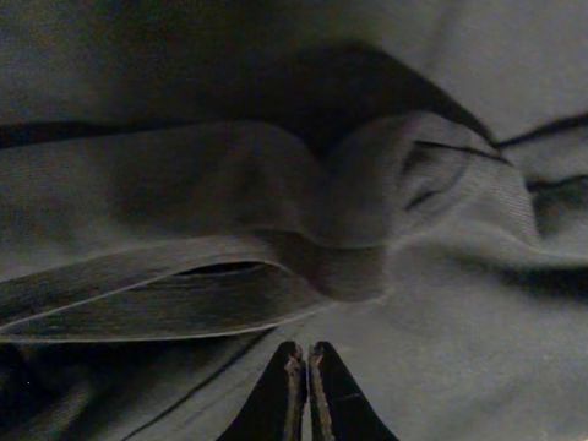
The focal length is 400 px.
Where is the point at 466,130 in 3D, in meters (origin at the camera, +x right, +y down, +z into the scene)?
(0.054, -0.028, 0.123)

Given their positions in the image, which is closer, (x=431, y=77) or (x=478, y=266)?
(x=431, y=77)

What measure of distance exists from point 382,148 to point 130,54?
79mm

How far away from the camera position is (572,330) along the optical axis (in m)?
0.150

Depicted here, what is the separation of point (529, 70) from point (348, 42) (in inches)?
2.33

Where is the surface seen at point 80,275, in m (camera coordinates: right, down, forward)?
(-0.065, 0.017, 0.122)

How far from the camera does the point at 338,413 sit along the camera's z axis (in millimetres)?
60

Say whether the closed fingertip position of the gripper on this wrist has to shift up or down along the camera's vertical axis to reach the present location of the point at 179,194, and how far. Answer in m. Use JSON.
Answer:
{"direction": "up", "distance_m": 0.042}

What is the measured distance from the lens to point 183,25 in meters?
0.116

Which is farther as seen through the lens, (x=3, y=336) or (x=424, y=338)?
(x=424, y=338)

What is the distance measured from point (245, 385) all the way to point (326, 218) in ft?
0.251

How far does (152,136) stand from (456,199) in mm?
95

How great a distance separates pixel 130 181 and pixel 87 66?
3.6cm

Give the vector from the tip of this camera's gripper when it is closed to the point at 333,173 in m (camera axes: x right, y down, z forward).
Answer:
(0.010, -0.048, 0.026)

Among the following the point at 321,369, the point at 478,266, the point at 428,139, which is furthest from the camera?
the point at 478,266

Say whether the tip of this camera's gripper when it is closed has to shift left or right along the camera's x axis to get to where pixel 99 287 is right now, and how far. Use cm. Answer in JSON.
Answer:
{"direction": "left", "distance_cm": 6.1}

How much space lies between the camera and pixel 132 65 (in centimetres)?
11.9

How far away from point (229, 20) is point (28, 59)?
60 mm

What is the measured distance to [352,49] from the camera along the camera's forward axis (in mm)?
120

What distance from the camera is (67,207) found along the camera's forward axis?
116 millimetres

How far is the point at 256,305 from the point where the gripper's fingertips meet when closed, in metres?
0.040

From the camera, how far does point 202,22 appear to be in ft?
0.380

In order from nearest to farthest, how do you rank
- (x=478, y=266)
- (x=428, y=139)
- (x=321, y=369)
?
(x=321, y=369)
(x=428, y=139)
(x=478, y=266)

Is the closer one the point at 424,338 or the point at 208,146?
the point at 208,146

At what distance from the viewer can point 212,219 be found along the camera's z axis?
0.120 m

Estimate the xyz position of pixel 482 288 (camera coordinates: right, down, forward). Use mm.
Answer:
(70, 25, 146)

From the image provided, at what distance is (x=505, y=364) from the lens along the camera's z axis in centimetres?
15.5
